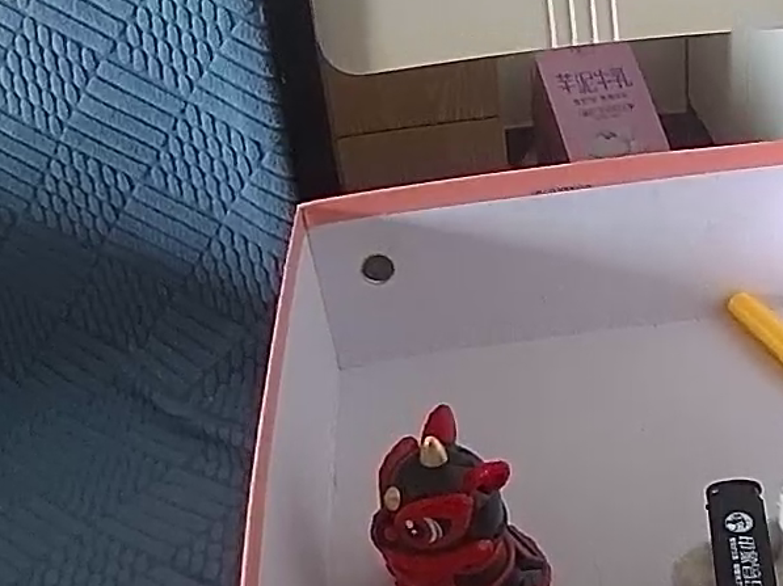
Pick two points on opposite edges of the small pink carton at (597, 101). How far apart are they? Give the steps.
Actual span ≈ 18.9 cm
Opposite edges: (532, 108), (652, 97)
Apparent span = sqrt((652 - 532)^2 + (108 - 97)^2) = 121 px
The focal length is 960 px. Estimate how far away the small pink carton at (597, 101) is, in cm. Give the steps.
Distance = focal length * actual span / apparent span = 960 * 18.9 / 121 = 150.0 cm
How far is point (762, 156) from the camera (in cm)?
55.0
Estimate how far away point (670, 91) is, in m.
1.607
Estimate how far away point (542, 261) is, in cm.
57.4
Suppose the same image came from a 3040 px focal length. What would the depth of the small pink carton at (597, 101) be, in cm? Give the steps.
Distance = focal length * actual span / apparent span = 3040 * 18.9 / 121 = 474.8 cm
